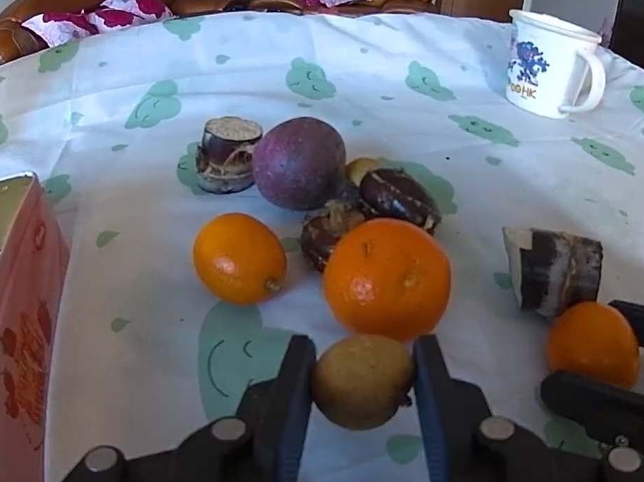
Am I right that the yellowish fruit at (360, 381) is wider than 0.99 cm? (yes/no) yes
